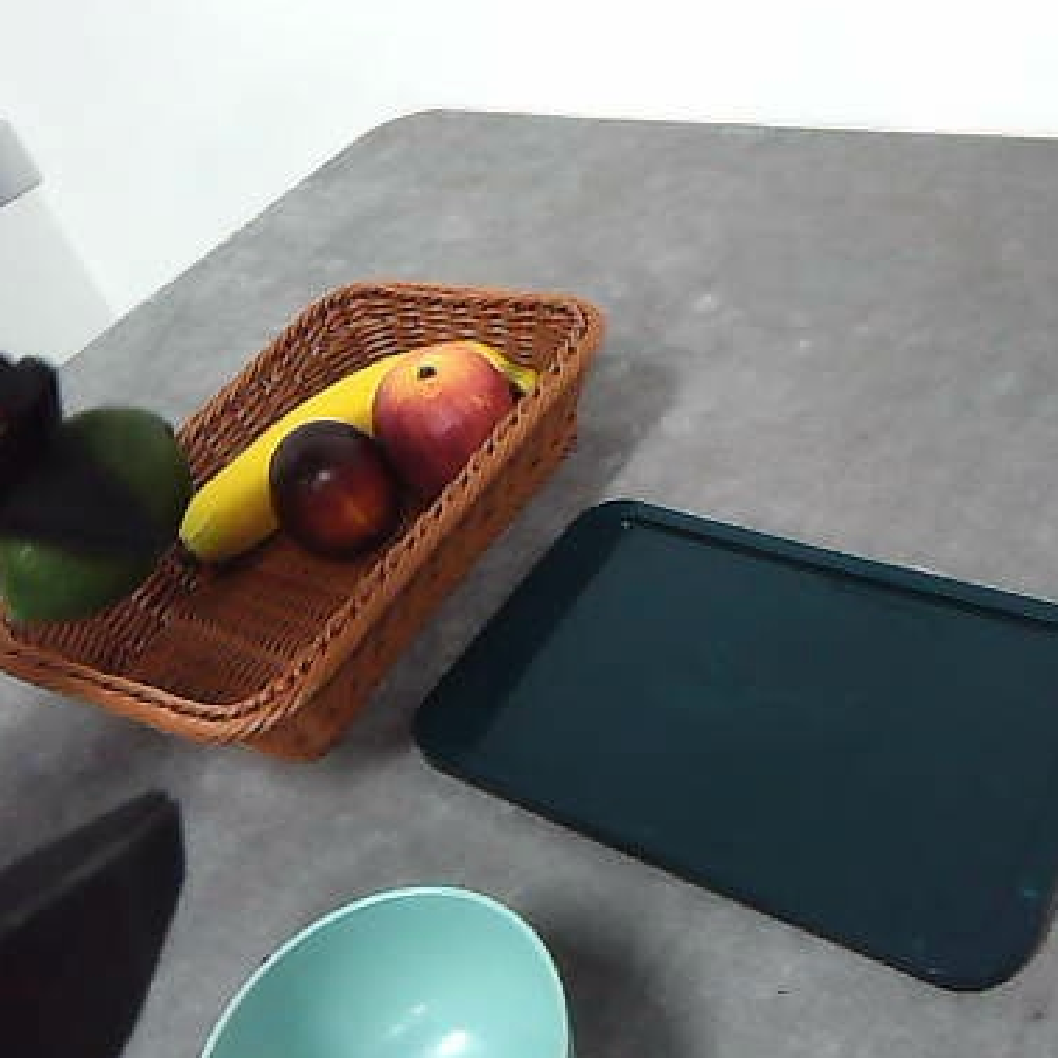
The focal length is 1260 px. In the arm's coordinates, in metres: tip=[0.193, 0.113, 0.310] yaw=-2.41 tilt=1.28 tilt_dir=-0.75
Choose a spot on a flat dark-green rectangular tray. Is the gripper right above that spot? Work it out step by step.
Flat dark-green rectangular tray: at (804, 729)
Where the gripper would land: below the image
Gap right in the image ≈ -0.014 m
Gap up in the image ≈ 0.255 m
Image right, in the arm's axes = (cos(yaw), sin(yaw)) = (cos(-2.41), sin(-2.41)) = (-0.744, -0.668)
Image up, in the arm's axes = (-sin(yaw), cos(yaw)) = (0.668, -0.744)
Move = gap right × image right + gap up × image up = -0.014 × (-0.744, -0.668) + 0.255 × (0.668, -0.744) = (0.181, -0.180) m
Target = tip + move = (0.193, 0.113) + (0.181, -0.180) = (0.374, -0.067) m
Distance to move = √(0.181² + (-0.180)²) = 0.255 m
Lined up (within 0.02 m)? 0.255 ≥ 0.02, so no
